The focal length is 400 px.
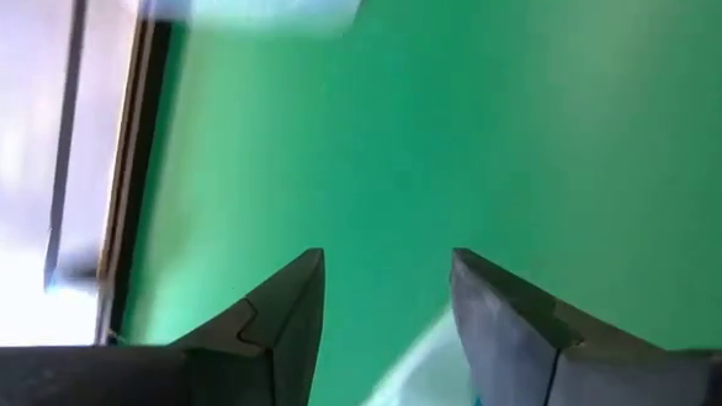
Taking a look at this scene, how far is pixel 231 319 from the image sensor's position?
6.6 cm

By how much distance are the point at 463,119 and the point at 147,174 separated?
0.271 m

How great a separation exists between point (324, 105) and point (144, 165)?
177 mm

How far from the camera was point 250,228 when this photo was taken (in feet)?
1.038

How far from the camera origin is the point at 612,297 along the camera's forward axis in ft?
0.777

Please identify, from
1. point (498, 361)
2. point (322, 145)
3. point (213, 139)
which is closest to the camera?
point (498, 361)

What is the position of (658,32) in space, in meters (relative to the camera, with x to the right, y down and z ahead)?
(0.162, -0.093, 0.216)

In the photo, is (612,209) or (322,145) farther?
(322,145)

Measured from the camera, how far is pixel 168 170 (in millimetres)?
339

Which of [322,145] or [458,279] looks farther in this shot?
[322,145]

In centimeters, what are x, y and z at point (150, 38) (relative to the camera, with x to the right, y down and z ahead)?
(-17.1, -13.3, 31.7)

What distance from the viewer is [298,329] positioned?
0.242 ft

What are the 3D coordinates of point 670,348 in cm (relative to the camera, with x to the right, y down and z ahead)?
(17.7, 8.4, 23.0)

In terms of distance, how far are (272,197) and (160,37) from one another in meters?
0.165

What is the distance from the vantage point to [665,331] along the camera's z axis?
230 mm

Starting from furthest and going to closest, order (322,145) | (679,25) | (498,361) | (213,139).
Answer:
1. (213,139)
2. (322,145)
3. (679,25)
4. (498,361)

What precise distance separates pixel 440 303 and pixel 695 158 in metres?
0.167

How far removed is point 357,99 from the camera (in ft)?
0.907

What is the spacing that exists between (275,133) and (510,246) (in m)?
0.184

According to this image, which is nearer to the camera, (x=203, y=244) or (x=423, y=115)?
(x=423, y=115)

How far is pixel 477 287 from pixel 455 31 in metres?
0.210

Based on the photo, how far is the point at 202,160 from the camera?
325 mm

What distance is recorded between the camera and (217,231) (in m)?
0.328
